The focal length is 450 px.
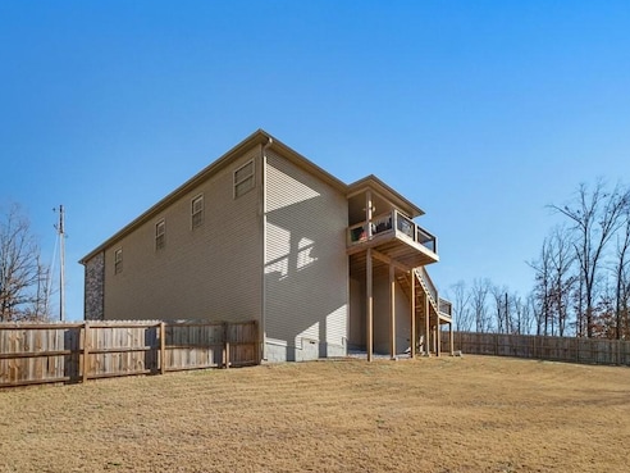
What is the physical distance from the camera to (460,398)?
10708 millimetres

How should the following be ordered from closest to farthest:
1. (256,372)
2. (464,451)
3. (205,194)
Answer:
(464,451), (256,372), (205,194)

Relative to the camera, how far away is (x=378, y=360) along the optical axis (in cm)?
1643

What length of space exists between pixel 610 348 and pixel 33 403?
31.7 metres

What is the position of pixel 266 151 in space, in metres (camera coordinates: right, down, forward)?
(-1.64, -2.84, 15.31)

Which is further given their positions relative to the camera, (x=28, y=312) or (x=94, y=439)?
(x=28, y=312)

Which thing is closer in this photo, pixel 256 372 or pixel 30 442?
pixel 30 442

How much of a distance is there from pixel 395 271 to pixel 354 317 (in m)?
2.73

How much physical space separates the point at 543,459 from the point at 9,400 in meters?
9.32

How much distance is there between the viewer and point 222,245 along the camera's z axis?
16.6 metres

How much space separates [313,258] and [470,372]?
21.8 ft

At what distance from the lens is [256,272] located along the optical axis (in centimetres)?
1476

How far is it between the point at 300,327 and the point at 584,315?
3306 centimetres

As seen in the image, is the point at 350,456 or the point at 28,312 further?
the point at 28,312

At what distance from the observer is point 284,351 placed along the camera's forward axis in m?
14.8

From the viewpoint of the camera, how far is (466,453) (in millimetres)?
6639

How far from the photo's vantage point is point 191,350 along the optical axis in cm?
1281

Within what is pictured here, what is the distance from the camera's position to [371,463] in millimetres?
5917

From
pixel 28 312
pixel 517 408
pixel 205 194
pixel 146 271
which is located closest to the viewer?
pixel 517 408

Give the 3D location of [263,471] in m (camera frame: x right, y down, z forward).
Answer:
(-0.64, 2.86, 5.42)

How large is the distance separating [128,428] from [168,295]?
526 inches

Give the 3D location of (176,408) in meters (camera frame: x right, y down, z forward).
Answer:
(-2.62, 3.23, 8.27)

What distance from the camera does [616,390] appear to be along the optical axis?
46.7ft
